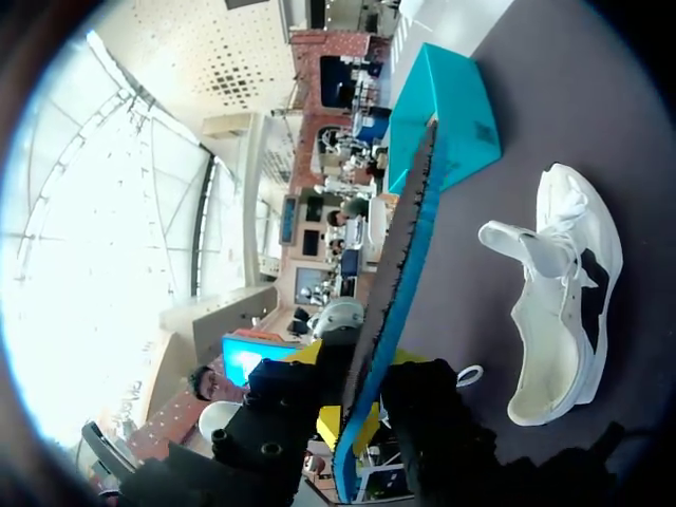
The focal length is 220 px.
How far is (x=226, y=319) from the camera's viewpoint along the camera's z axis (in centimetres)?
612.8

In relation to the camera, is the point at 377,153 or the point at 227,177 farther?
the point at 227,177

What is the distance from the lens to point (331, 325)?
0.927ft

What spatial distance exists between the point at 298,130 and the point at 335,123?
1.16 m

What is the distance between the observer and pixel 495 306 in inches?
13.16

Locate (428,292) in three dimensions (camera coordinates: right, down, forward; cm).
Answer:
(22.6, 9.8, 64.3)

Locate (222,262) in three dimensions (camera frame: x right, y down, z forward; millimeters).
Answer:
(-4692, 102, 6967)

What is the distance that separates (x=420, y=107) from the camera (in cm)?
55.8

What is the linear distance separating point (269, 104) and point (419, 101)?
6963mm

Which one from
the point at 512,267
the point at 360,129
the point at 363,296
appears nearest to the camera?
the point at 512,267

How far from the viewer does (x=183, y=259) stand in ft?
19.34

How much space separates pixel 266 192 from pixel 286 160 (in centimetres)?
138.2

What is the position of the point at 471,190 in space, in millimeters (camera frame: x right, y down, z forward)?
(264, -155, 433)

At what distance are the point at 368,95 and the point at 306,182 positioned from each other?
128.81 inches

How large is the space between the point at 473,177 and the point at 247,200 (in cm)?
733.9

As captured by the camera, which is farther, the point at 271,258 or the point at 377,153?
the point at 271,258

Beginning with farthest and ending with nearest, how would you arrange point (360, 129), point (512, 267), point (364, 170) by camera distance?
point (364, 170)
point (360, 129)
point (512, 267)

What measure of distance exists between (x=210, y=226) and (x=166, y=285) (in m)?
2.68

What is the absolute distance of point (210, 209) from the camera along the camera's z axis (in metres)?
6.64

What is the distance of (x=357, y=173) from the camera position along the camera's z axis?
497.6cm

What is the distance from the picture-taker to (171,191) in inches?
200.64

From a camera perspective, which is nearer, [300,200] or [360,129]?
[360,129]

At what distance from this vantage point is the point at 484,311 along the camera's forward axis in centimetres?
36.8
